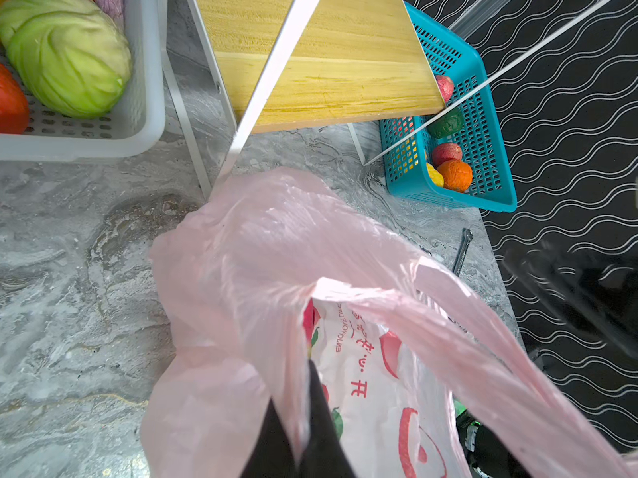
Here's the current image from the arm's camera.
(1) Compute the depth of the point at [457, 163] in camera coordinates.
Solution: ~54.7 cm
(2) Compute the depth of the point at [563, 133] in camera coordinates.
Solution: ~56.2 cm
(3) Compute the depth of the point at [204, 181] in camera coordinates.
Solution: ~32.8 cm
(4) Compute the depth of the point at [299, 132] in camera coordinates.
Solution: ~42.6 cm
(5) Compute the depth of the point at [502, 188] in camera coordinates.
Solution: ~54.4 cm
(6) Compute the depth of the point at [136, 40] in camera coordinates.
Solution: ~23.8 cm
